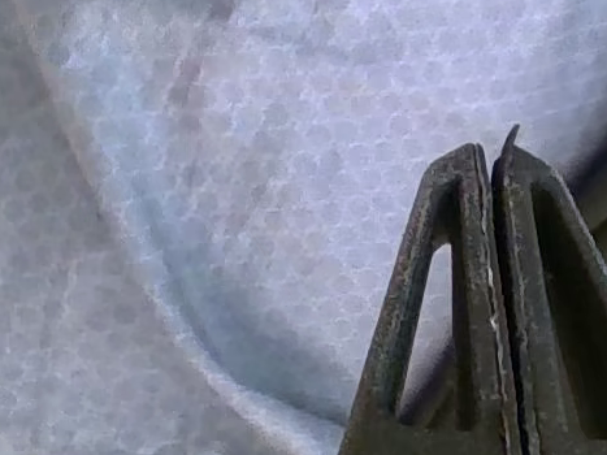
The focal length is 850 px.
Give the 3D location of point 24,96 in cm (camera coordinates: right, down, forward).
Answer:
(-7.9, -3.8, 25.1)

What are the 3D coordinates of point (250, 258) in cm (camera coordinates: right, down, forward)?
(-1.4, 0.8, 24.3)

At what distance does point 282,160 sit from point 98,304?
67 mm

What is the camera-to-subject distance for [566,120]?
246 mm

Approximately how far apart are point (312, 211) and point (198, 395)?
0.211ft

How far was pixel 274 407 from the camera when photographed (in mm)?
240

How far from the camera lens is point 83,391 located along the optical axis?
254mm

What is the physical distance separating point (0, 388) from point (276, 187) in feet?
0.33

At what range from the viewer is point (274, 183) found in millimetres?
236

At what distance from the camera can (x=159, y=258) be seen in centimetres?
23.1

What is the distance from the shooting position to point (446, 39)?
0.747 feet

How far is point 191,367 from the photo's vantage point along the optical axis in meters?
0.25

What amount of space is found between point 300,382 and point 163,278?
2.24 inches

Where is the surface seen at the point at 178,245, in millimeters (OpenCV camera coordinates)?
(-34, 5, 240)

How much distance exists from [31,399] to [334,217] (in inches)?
4.03

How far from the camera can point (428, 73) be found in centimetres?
23.0

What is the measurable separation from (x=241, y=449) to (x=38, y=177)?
3.81 inches

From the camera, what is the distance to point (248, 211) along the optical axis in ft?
0.78
